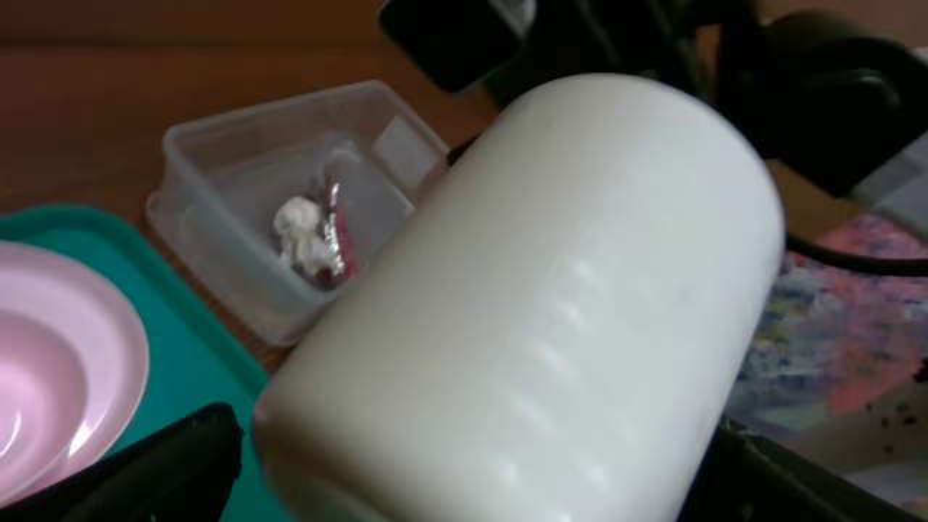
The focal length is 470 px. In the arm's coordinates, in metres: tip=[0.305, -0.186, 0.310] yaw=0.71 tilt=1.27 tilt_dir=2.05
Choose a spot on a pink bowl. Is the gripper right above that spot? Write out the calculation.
Pink bowl: pixel (44, 383)
Spot straight below the gripper: (460, 429)
Gap right in the picture ≈ -0.112 m
Gap up in the picture ≈ 0.106 m
Picture right, in the arm's axes = (cos(yaw), sin(yaw)) = (cos(0.71), sin(0.71)) = (0.758, 0.652)
Picture up, in the arm's axes = (-sin(yaw), cos(yaw)) = (-0.652, 0.758)
Move = gap right · picture right + gap up · picture up = -0.112 · (0.758, 0.652) + 0.106 · (-0.652, 0.758) = (-0.154, 0.007) m
New position = tip + move = (0.305, -0.186) + (-0.154, 0.007) = (0.151, -0.179) m
Distance to move = √((-0.154)² + 0.007²) = 0.154 m
Lined up (within 0.02 m)? 0.154 ≥ 0.02, so no
